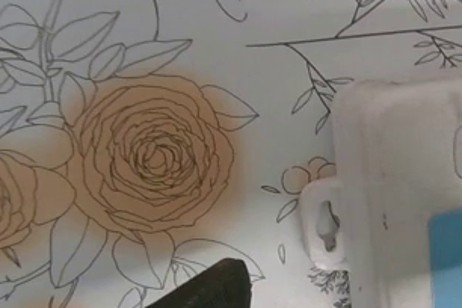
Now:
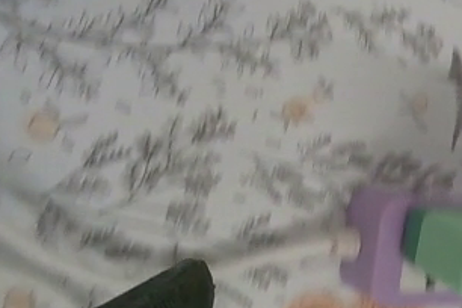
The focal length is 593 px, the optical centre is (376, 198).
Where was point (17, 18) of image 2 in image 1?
out of view
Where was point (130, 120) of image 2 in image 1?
out of view
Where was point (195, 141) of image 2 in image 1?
out of view
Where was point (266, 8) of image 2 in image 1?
out of view
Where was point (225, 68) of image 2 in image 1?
out of view
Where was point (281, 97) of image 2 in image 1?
out of view
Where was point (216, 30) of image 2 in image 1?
out of view
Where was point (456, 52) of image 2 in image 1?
out of view
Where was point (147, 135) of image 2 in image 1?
out of view
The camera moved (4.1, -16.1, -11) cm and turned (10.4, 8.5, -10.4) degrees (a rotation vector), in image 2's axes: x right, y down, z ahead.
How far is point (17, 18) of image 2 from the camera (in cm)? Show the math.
Match in image 1: out of view, so can't triangulate
Estimated depth ~ 20.4 cm
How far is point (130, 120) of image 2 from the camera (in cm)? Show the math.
Match in image 1: out of view, so can't triangulate
Estimated depth ~ 22.7 cm
